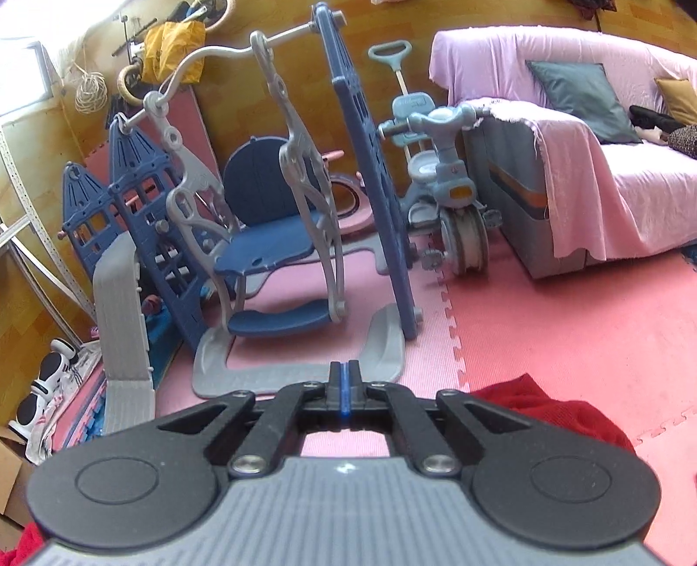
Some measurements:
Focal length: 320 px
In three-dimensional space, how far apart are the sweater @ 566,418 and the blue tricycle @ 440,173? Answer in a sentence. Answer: The sweater @ 566,418 and the blue tricycle @ 440,173 are 68.9 cm apart.
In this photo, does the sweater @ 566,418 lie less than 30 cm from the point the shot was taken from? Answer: No
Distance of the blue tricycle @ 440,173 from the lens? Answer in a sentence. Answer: The depth at the blue tricycle @ 440,173 is 82.9 cm.
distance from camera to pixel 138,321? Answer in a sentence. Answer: From the viewpoint of this photo, pixel 138,321 is 79.6 cm away.
